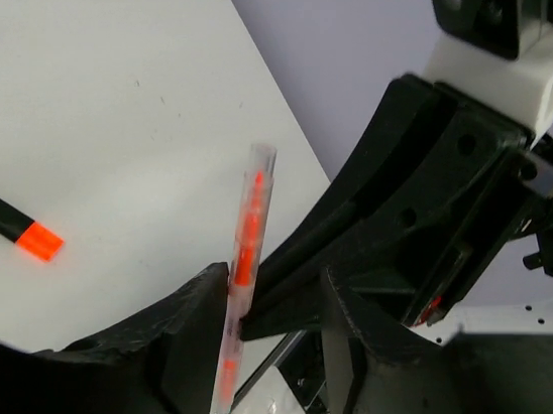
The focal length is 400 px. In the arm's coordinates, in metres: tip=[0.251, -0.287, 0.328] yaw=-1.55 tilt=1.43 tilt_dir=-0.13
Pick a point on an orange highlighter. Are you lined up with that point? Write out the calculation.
Orange highlighter: at (245, 263)
Going straight down, the gripper lands at: (261, 279)
Gap right in the image: about -0.012 m
Gap up in the image: about 0.001 m
Image right, in the arm's axes = (cos(yaw), sin(yaw)) = (cos(-1.55), sin(-1.55)) = (0.021, -1.000)
Image up, in the arm's axes = (-sin(yaw), cos(yaw)) = (1.000, 0.021)
Move = gap right * image right + gap up * image up = -0.012 * (0.021, -1.000) + 0.001 * (1.000, 0.021) = (0.001, 0.012) m
Target = tip + move = (0.251, -0.287) + (0.001, 0.012) = (0.252, -0.275) m
Distance to move = sqrt(0.001^2 + 0.012^2) = 0.012 m
Lined up (within 0.02 m)? 0.012 < 0.02, so yes
